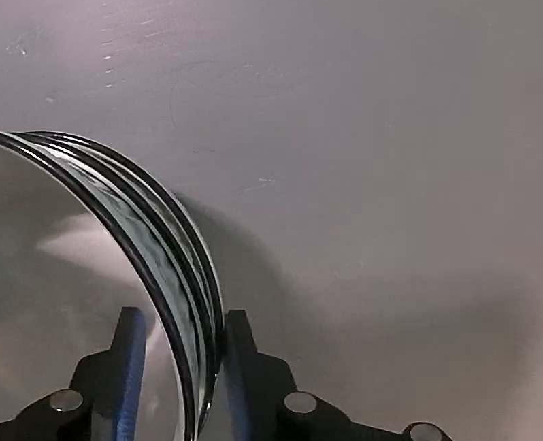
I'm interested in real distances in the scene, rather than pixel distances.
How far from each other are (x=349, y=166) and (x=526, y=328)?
0.112 meters

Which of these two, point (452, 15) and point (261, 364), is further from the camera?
point (452, 15)

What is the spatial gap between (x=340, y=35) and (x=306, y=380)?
134 millimetres

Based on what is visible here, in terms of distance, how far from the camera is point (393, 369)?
0.534 ft

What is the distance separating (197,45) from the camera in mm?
145

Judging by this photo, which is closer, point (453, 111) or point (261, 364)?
point (261, 364)

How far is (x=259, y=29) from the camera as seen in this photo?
0.144 m

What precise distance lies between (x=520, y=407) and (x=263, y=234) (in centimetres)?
15.7

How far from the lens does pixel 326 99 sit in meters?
0.148

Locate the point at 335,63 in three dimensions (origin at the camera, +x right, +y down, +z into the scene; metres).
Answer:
(0.025, -0.057, 0.147)

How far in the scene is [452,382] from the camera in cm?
16.4

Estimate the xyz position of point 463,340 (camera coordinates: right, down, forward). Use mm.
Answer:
(84, 50, 162)

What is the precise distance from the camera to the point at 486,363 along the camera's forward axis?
0.536 feet

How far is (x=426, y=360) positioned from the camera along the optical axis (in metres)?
0.163

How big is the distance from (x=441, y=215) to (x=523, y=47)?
0.271 ft

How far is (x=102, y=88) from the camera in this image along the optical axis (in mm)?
146

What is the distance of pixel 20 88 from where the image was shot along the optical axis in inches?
5.71

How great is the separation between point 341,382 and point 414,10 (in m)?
0.150

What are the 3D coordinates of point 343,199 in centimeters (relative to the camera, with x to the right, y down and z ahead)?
(2.7, -0.8, 15.3)
